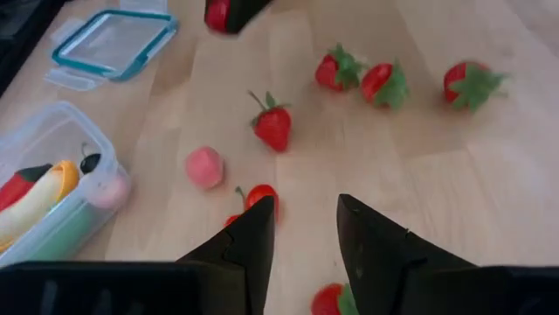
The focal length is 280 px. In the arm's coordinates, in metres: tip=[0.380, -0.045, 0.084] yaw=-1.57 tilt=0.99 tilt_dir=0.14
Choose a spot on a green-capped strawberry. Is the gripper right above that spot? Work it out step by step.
Green-capped strawberry: pixel (385, 90)
Going straight down, the gripper lands at: (327, 269)
Gap right in the picture ≈ 0.058 m
Gap up in the picture ≈ 0.122 m
Picture right, in the arm's axes = (cos(yaw), sin(yaw)) = (cos(-1.57), sin(-1.57)) = (0.001, -1.000)
Picture up, in the arm's axes = (-sin(yaw), cos(yaw)) = (1.000, 0.001)
Move = gap right * picture right + gap up * picture up = 0.058 * (0.001, -1.000) + 0.122 * (1.000, 0.001) = (0.122, -0.058) m
New position = tip + move = (0.380, -0.045) + (0.122, -0.058) = (0.502, -0.103) m
Length of the move = sqrt(0.122^2 + (-0.058)^2) = 0.135 m
Lined up (within 0.02 m)? 0.135 >= 0.02, so no
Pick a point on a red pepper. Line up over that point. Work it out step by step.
Red pepper: pixel (16, 187)
Going straight down, the gripper lands at: (327, 269)
Gap right in the picture ≈ -0.254 m
Gap up in the picture ≈ 0.072 m
Picture right, in the arm's axes = (cos(yaw), sin(yaw)) = (cos(-1.57), sin(-1.57)) = (0.001, -1.000)
Picture up, in the arm's axes = (-sin(yaw), cos(yaw)) = (1.000, 0.001)
Move = gap right * picture right + gap up * picture up = -0.254 * (0.001, -1.000) + 0.072 * (1.000, 0.001) = (0.072, 0.254) m
New position = tip + move = (0.380, -0.045) + (0.072, 0.254) = (0.452, 0.209) m
Length of the move = sqrt(0.072^2 + 0.254^2) = 0.264 m
Already lined up (within 0.02 m)? 0.264 >= 0.02, so no
